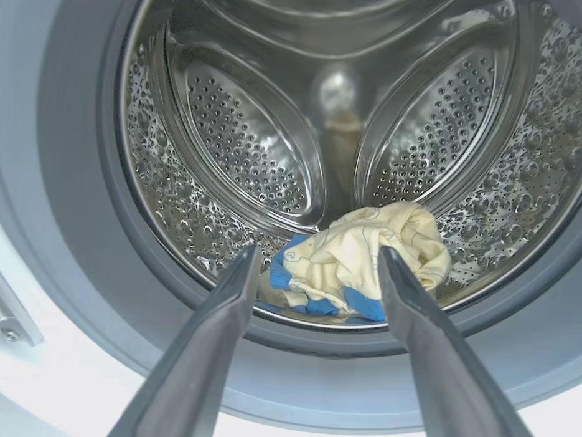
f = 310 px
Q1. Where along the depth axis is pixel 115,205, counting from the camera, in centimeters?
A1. 17.5 cm

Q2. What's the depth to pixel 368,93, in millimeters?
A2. 404 mm

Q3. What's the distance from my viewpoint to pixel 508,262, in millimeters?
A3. 231 mm

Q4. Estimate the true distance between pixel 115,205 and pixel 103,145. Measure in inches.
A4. 1.3 in

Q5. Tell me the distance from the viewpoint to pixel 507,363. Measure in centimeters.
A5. 18.8 cm

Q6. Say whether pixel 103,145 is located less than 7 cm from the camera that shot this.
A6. no

